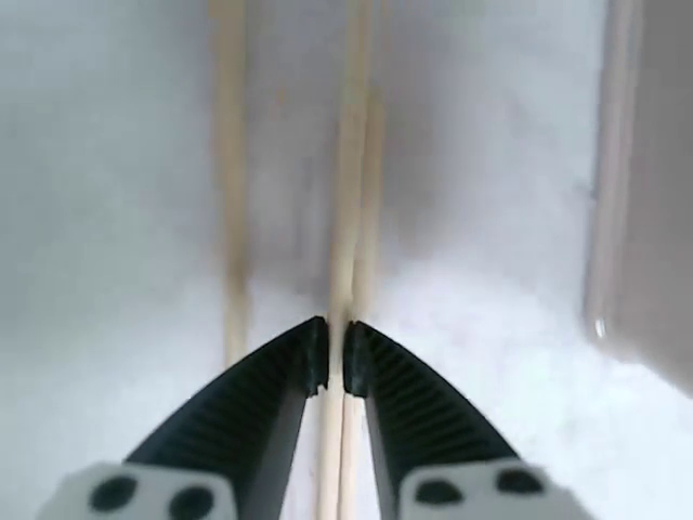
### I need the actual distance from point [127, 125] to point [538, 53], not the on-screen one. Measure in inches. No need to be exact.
Point [127, 125] and point [538, 53] are 4 inches apart.

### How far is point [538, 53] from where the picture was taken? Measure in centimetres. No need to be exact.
The range from the camera to point [538, 53] is 13 centimetres.

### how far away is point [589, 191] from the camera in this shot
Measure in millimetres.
The estimated depth of point [589, 191] from the camera is 143 millimetres.

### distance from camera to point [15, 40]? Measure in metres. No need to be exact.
Point [15, 40] has a depth from the camera of 0.12 metres.

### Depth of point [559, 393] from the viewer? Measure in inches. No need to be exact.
The distance from the camera to point [559, 393] is 6 inches.

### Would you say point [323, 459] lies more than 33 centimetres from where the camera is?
No

